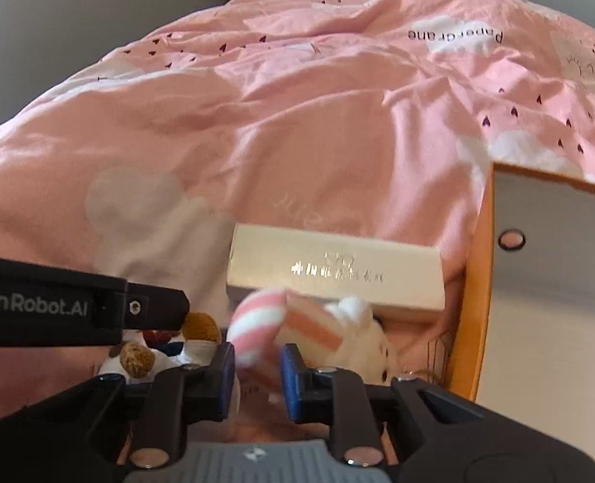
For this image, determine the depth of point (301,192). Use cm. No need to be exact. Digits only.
31
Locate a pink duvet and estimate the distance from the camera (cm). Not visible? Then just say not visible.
(264,133), 31 cm
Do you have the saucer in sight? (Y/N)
N
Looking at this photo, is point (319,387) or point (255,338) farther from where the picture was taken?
point (255,338)
